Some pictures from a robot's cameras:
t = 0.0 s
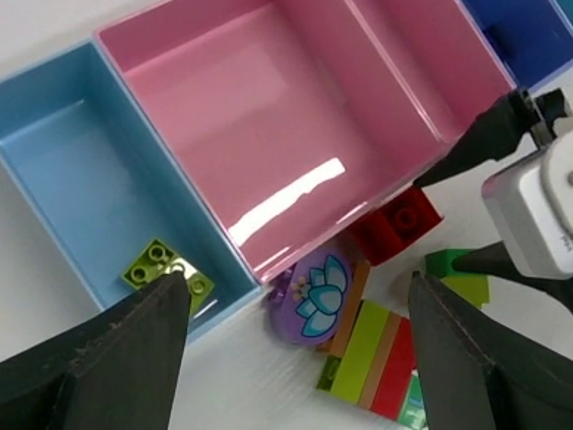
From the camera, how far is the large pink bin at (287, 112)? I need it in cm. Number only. 41
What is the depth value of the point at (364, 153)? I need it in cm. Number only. 42
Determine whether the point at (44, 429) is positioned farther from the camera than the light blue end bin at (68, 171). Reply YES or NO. NO
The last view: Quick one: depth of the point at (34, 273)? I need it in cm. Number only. 35
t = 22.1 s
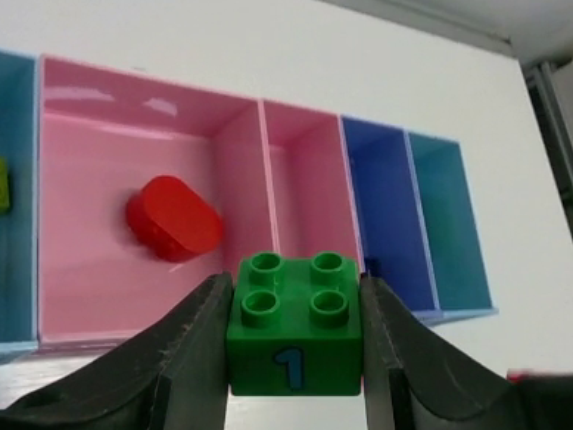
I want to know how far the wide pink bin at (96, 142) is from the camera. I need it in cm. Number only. 42
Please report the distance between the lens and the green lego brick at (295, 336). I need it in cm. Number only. 13
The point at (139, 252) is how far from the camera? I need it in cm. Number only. 41
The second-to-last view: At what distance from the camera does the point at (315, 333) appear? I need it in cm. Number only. 36
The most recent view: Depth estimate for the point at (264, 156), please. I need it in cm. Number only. 41
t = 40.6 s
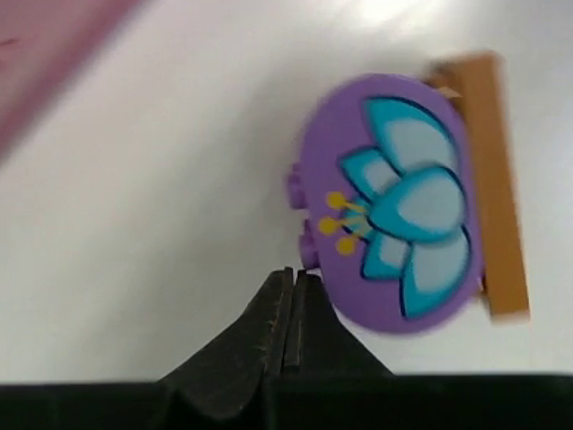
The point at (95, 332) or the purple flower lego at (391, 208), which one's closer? purple flower lego at (391, 208)
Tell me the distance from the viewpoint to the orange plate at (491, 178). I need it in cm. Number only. 13
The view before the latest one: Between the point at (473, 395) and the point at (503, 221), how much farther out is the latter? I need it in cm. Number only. 60
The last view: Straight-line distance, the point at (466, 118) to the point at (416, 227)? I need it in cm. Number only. 3
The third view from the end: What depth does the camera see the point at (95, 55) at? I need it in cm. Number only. 33
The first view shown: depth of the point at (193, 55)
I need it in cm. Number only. 40
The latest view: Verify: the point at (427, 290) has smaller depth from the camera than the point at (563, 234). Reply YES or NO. YES
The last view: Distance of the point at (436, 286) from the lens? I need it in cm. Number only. 13
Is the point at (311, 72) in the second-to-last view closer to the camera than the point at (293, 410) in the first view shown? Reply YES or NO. NO
